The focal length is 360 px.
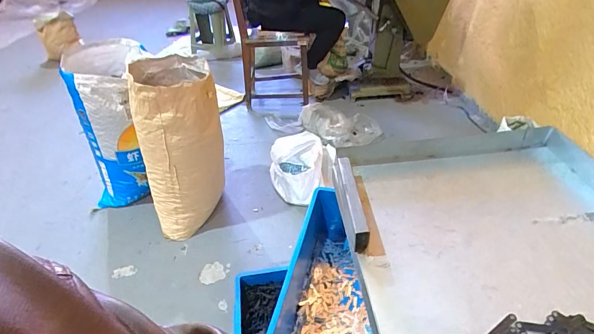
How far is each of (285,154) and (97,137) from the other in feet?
2.951

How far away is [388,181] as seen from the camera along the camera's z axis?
2.014 feet

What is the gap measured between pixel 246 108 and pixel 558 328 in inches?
96.08

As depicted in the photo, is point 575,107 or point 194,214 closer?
point 194,214

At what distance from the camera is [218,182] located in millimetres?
1524

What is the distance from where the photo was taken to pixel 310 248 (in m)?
1.275

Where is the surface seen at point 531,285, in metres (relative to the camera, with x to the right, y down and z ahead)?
(0.289, 0.146, 0.442)

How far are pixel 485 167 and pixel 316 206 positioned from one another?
70.3 cm

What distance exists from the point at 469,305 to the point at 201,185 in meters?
1.215

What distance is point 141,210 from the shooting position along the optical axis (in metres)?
1.771

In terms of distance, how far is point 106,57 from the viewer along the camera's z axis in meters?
1.597

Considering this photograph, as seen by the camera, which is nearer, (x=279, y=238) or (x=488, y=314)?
(x=488, y=314)

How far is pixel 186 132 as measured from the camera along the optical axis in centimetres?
134.6

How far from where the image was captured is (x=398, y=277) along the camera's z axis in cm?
45.6

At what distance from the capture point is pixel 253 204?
179.6cm

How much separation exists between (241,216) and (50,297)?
62.76 inches

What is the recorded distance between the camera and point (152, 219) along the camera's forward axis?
1746 millimetres

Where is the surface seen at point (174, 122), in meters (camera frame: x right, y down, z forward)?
(-0.447, -0.162, 1.310)

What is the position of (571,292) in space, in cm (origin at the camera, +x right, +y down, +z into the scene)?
(32.9, 15.0, 43.0)

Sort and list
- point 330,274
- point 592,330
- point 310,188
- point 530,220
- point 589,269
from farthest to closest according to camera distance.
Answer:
point 310,188 > point 330,274 > point 530,220 > point 589,269 > point 592,330

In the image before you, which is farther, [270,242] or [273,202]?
[273,202]

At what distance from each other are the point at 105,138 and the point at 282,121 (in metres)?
1.222

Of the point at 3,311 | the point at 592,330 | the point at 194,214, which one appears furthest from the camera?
the point at 194,214
